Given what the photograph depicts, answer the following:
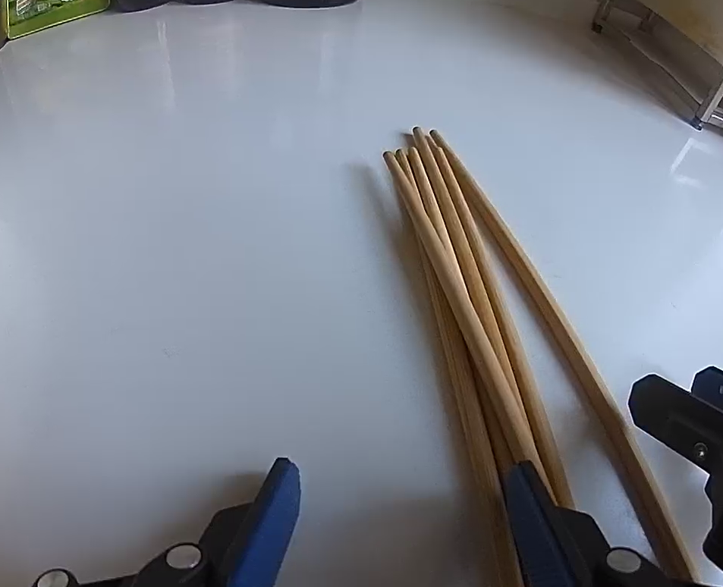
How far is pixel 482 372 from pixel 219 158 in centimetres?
15.4

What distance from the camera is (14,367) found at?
0.134 meters

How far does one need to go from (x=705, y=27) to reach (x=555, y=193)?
0.305 meters

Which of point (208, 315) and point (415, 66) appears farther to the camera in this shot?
point (415, 66)

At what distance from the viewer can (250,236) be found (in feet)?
0.584

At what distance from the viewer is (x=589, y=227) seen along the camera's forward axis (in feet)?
0.679

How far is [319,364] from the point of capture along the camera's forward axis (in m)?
0.147

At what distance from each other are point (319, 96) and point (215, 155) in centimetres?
7.6

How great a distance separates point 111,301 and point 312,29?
0.266 m

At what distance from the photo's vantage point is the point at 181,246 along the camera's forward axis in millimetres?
173

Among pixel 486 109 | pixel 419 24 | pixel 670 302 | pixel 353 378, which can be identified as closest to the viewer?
pixel 353 378

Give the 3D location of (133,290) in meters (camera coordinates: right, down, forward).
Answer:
(-0.085, -0.003, 0.158)

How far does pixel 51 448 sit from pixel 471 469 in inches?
5.30

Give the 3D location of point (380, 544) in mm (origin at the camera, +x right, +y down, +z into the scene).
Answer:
(4, 69, 115)

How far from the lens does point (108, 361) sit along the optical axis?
140 mm

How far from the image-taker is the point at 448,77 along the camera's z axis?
0.285 meters

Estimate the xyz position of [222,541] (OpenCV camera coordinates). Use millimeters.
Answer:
(-29, 49, 82)

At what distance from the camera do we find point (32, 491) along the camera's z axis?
109 millimetres

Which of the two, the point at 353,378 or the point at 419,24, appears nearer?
the point at 353,378

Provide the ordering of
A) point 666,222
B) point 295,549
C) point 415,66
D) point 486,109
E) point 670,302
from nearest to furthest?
point 295,549 → point 670,302 → point 666,222 → point 486,109 → point 415,66

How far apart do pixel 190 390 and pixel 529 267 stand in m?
0.134

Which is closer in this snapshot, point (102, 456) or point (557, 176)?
point (102, 456)

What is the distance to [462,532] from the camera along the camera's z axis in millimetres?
118
